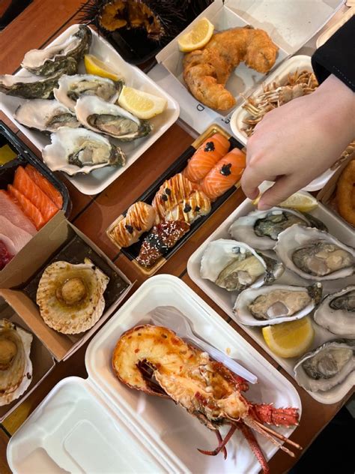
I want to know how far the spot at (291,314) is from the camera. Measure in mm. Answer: 729 millimetres.
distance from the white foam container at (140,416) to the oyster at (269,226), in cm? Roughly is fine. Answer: Roughly 27 centimetres.
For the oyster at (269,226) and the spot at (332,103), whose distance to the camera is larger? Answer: It would be the oyster at (269,226).
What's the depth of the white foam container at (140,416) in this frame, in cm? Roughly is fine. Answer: That's 73 centimetres.
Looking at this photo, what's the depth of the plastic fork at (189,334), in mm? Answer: About 766 millimetres from the camera.
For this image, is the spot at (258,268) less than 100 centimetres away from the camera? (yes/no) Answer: Yes.
